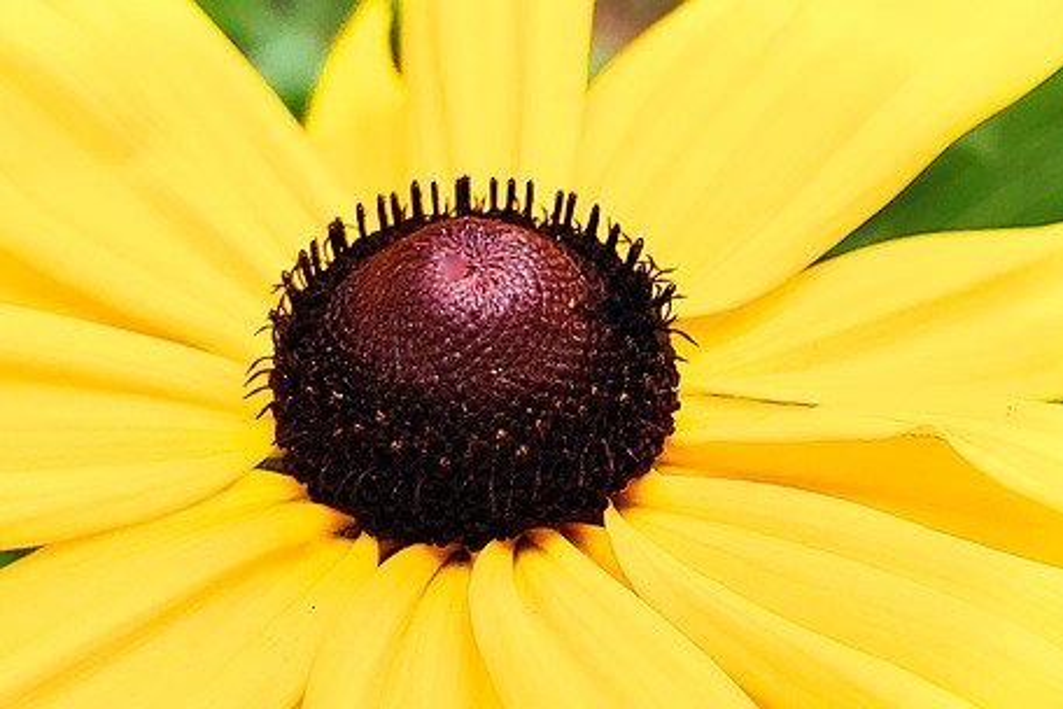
Say whether the spot at [560, 299] is located less than 21 cm from the camera that shot this. Write 1 for yes and 0 for no. 1
At what distance from the camera does the yellow petal @ [1010, 295] appear? In centimeters, please. Round it. 15
How far back from the lens is the bristly floret ring? In centimeters, please. Round it. 14
Report the depth value at the spot at [455, 129]. In centimeters, please. Round it. 16
Camera-to-spot at [651, 509] range? In centimeters, please. Round it. 14
